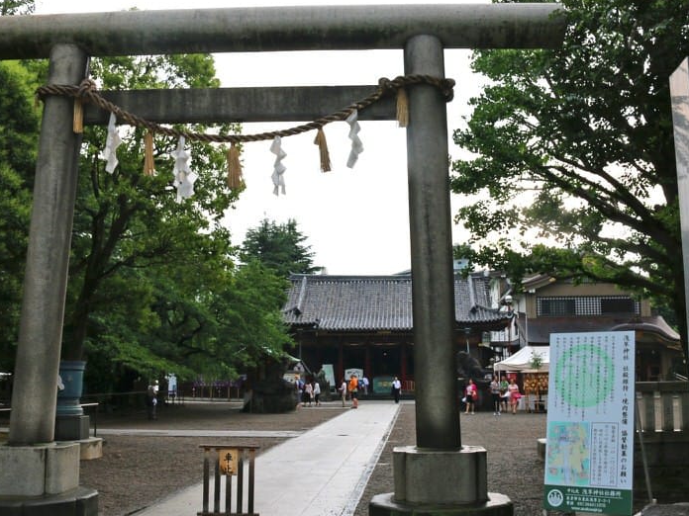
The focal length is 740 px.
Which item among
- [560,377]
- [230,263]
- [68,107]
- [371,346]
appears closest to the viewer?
[560,377]

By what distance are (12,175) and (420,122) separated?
7.21 meters

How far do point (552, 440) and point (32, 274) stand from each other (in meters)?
5.57

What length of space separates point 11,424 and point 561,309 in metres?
34.2

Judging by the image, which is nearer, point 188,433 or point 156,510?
point 156,510

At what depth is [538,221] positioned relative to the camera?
12179 mm

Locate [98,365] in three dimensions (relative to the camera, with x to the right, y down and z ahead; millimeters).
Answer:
(-9067, 3974, 27947)

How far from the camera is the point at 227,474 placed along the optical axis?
299 inches

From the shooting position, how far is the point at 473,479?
6.90 meters

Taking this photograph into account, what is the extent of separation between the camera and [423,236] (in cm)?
732

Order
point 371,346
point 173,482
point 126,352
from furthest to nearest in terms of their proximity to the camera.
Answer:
point 371,346, point 126,352, point 173,482

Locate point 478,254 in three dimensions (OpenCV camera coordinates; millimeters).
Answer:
(2272, -59, 12415)

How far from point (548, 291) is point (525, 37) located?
32448mm

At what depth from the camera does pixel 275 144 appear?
25.0 ft

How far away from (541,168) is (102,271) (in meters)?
9.46

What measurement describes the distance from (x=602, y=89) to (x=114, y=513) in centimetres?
730

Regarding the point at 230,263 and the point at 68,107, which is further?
the point at 230,263

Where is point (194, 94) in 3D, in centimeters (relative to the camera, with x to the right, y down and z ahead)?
(-161, -177, 813)

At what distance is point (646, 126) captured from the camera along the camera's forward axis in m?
8.72

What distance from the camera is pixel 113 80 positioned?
599 inches

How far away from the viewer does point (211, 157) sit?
16199mm

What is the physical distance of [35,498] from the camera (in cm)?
759
